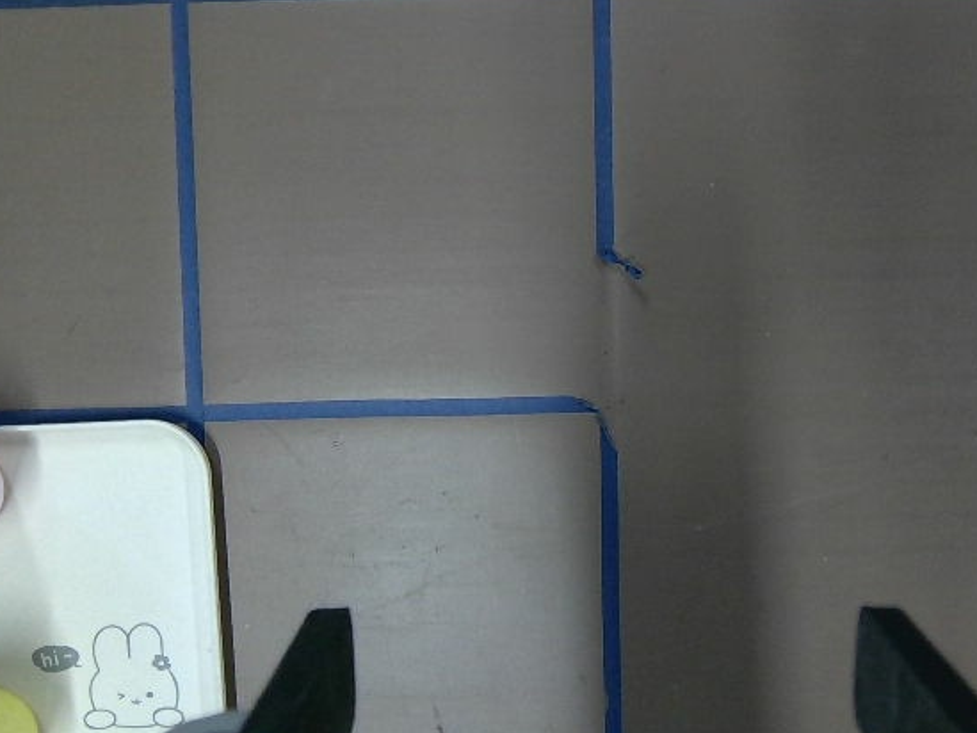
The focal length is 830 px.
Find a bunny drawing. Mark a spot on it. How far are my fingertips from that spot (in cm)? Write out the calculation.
Where the fingertips would meet: at (612, 624), depth ≈ 16.0 cm
Bunny drawing: at (136, 682), depth ≈ 48.8 cm
Ahead = object depth − fingertip depth = 48.8 − 16.0 = 32.8 cm
Right of the fingertips ≈ -25.7 cm
Down from the fingertips ≈ 15.2 cm
Straight-line distance = √(ahead² + right² + down²) = √(32.8² + (-25.7)² + 15.2²) = 44.4 cm
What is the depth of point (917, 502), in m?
0.481
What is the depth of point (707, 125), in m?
0.471
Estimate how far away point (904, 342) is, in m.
0.477
